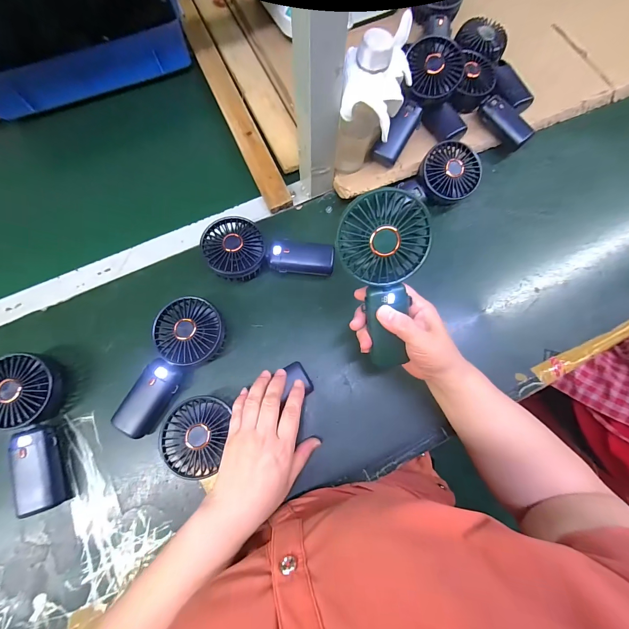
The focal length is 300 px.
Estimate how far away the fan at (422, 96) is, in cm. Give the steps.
Edges: (436, 36), (389, 167)
Physical span ≈ 20.8 cm
Span in pixels = √((436 - 389)² + (167 - 36)²) = 139 px
Distance = focal length · physical span / span in pixels = 300 · 20.8 / 139 = 44.9 cm
